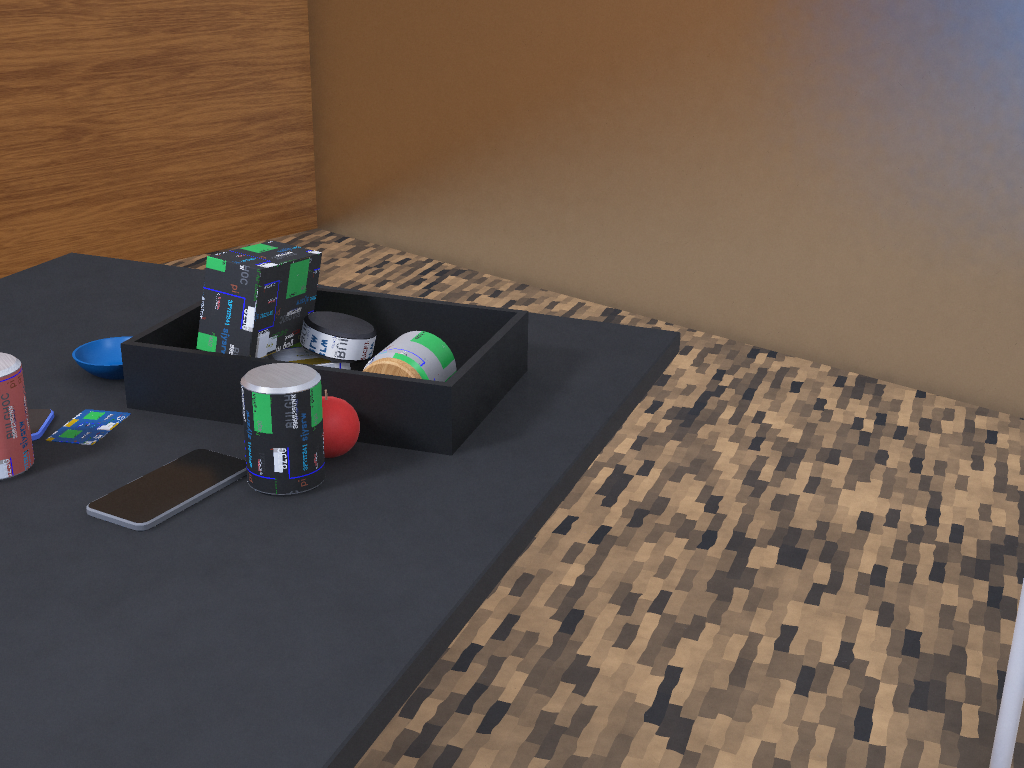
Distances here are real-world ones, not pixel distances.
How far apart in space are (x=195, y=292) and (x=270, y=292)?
0.460 metres

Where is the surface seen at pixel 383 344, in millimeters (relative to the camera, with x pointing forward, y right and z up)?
(1547, -158, 48)

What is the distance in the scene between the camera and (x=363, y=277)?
4354 mm

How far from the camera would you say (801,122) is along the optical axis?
344.7 cm

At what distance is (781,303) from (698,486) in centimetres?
98.7

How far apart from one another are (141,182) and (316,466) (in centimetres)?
341.9

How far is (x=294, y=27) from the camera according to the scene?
4655 millimetres

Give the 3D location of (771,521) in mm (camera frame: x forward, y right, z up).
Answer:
(2691, 553, -293)

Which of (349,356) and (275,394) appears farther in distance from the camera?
(349,356)

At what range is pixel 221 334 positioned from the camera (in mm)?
1360

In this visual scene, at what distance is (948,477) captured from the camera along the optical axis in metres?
2.907

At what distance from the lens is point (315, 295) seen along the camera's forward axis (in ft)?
4.863

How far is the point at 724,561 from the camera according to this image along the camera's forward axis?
8.287 feet

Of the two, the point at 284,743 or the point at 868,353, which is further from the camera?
the point at 868,353

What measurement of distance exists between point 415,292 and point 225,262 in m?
2.864

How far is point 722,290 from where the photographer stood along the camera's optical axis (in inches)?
148.27

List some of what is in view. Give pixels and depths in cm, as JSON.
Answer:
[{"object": "card", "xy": [88, 427], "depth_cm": 133.2}]

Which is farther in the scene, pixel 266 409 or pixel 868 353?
pixel 868 353
